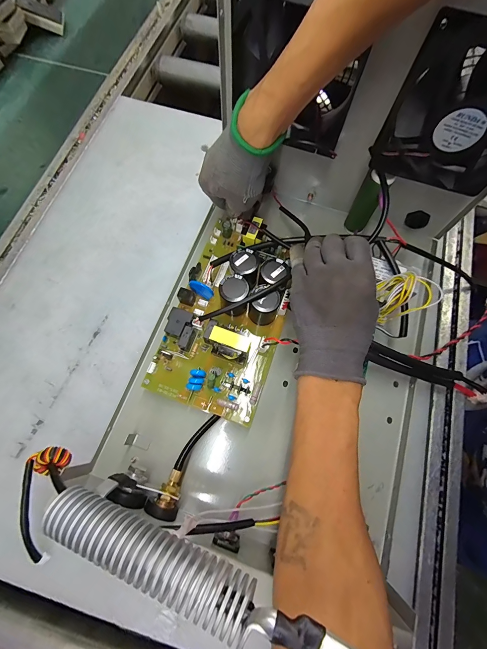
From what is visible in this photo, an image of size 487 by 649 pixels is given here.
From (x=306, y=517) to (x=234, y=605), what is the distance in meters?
0.079

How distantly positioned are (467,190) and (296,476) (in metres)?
0.340

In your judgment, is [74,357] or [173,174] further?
[173,174]

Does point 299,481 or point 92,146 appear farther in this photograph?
point 92,146

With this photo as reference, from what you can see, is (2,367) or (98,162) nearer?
(2,367)

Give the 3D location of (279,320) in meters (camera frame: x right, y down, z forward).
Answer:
(0.045, -0.005, 0.370)

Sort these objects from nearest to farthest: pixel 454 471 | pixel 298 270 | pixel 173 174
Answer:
pixel 298 270 → pixel 454 471 → pixel 173 174

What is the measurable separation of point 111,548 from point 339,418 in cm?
18.5

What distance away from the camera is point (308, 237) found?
1.184ft

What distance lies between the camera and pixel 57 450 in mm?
280

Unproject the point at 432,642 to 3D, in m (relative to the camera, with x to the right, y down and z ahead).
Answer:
(0.194, 0.326, 0.303)

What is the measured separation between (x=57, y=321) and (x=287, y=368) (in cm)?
31.7

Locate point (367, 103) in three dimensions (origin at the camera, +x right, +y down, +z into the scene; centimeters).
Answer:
(13.9, -24.7, 32.8)

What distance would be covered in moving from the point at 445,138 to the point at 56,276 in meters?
0.490

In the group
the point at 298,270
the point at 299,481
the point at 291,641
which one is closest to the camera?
the point at 291,641

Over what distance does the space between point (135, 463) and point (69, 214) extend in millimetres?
373

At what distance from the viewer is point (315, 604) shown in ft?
0.631

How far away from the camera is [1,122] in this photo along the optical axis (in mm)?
510

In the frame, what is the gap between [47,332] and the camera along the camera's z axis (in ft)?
1.291

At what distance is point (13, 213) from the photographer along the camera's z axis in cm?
44.7

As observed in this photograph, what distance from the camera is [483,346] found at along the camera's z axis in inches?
19.85

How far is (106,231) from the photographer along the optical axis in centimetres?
44.6

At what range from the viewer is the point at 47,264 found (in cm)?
42.3
